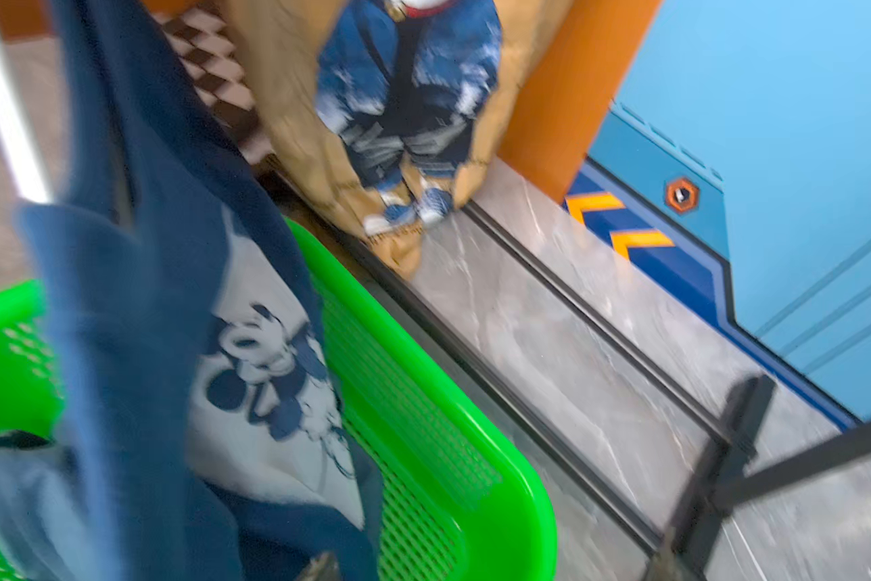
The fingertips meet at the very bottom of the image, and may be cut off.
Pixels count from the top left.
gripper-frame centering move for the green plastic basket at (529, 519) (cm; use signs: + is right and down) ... (+2.2, +17.4)
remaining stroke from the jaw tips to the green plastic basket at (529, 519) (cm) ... 16.5
